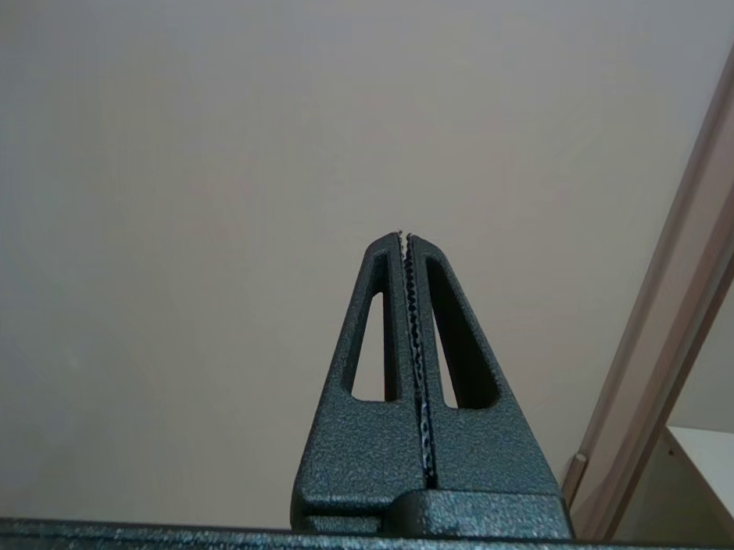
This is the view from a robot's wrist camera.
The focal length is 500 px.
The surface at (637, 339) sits 571mm from the camera.
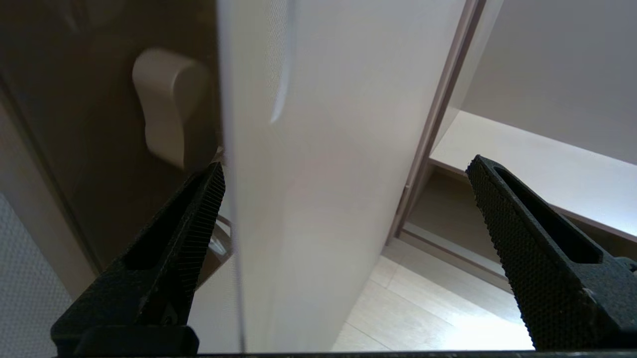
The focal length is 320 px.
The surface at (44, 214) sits 106mm from the camera.
